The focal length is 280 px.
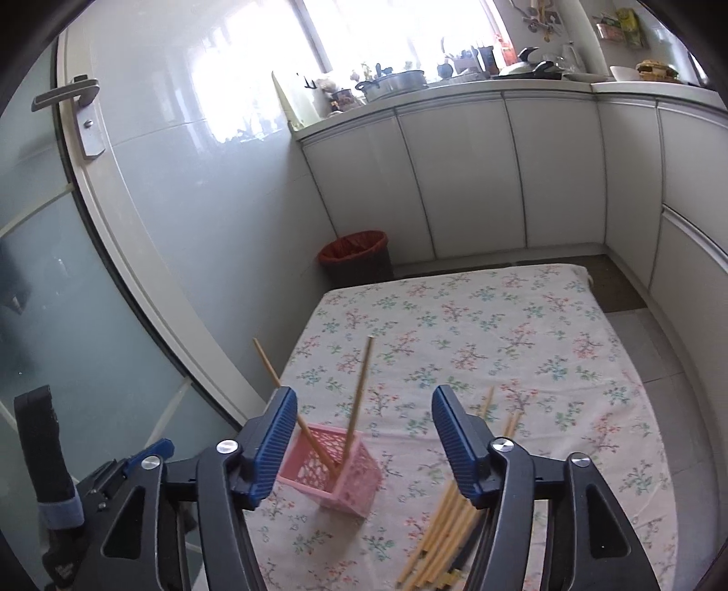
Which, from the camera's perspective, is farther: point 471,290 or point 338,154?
point 338,154

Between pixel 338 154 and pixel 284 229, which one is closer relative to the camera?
pixel 284 229

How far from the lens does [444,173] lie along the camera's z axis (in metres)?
0.858

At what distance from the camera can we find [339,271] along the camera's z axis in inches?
37.25

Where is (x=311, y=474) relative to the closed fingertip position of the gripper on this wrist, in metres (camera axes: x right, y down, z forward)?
(-0.064, 0.146, 0.156)

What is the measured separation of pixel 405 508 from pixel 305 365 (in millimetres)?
327

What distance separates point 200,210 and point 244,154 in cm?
24.2

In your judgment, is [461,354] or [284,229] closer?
[461,354]

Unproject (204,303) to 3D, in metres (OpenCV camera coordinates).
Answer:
(-0.321, -0.029, 0.491)

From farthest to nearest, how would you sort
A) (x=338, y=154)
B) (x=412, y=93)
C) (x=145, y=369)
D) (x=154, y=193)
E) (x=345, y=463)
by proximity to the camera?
(x=338, y=154)
(x=412, y=93)
(x=154, y=193)
(x=145, y=369)
(x=345, y=463)

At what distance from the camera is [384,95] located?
746 millimetres

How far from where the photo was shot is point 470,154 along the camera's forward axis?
0.796 meters

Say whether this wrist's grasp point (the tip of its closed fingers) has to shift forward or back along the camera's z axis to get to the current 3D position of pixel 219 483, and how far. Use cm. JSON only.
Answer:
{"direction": "back", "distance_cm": 6.3}

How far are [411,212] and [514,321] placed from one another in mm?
670

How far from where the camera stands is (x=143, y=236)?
0.267 meters

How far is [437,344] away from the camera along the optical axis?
0.461 metres

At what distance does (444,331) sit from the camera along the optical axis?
47.9cm

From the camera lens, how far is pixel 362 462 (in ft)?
0.882

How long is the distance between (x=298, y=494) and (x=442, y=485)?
188 millimetres

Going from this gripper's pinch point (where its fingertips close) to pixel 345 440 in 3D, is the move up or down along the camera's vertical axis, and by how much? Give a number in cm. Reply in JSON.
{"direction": "down", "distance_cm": 8.0}

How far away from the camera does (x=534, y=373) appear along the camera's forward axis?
34.9 centimetres

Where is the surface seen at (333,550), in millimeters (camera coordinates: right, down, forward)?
(-37, 272, 241)

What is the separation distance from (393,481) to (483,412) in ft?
0.485

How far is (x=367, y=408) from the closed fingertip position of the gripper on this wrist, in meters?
0.292

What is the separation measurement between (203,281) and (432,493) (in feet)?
1.756

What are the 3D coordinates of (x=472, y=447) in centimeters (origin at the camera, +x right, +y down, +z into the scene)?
(3.3, 4.0, 7.6)

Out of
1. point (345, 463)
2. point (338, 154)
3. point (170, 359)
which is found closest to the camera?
point (345, 463)
